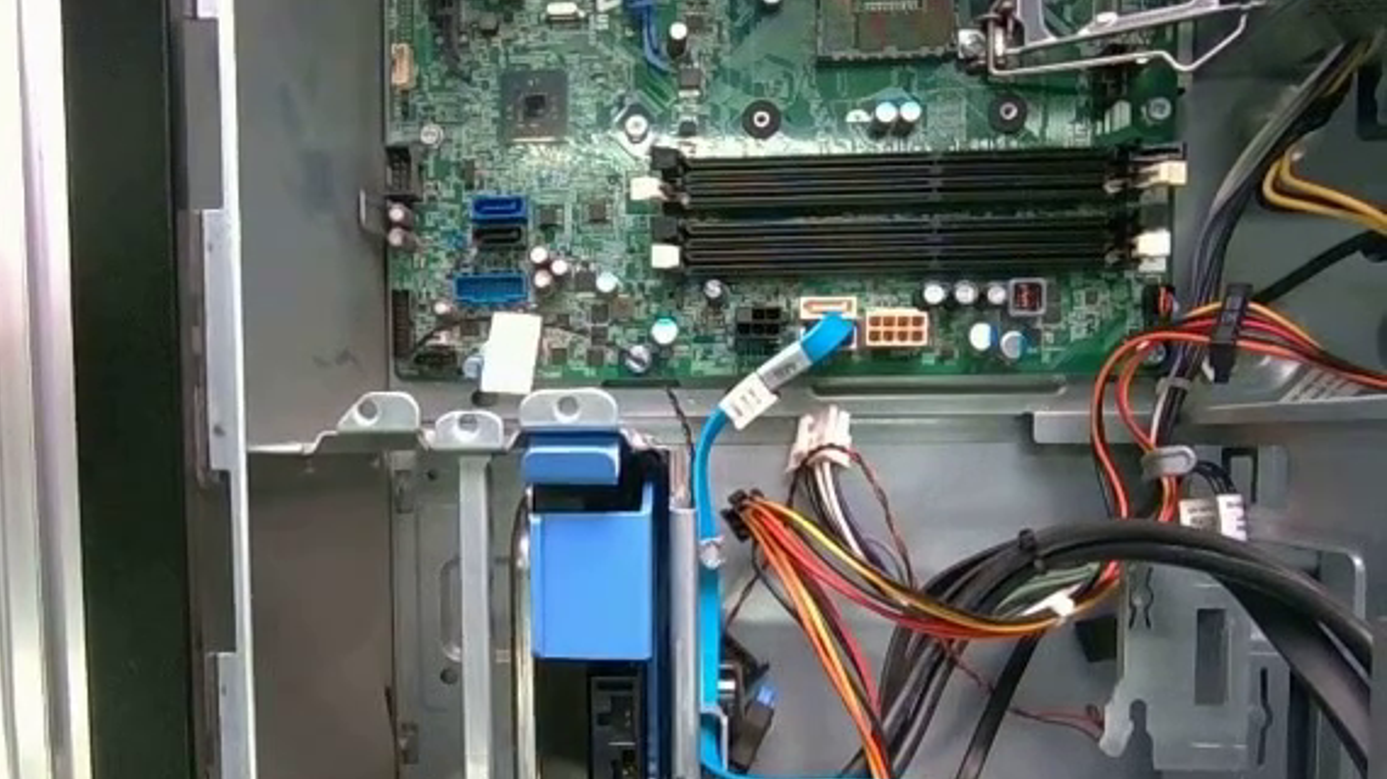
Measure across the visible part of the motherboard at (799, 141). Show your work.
Real size ≈ 24.3 cm
Opposite edges: (390, 141), (1171, 141)
Size in pixels = 1171 - 390 = 781 px
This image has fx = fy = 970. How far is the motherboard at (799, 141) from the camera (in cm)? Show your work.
Distance = focal length × real size / size in pixels = 970 × 24.3 / 781 = 30.2 cm
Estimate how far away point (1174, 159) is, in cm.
27.5
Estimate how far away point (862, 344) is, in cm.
30.0
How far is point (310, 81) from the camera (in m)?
0.261
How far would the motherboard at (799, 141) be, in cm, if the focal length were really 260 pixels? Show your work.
Distance = focal length × real size / size in pixels = 260 × 24.3 / 781 = 8.1 cm
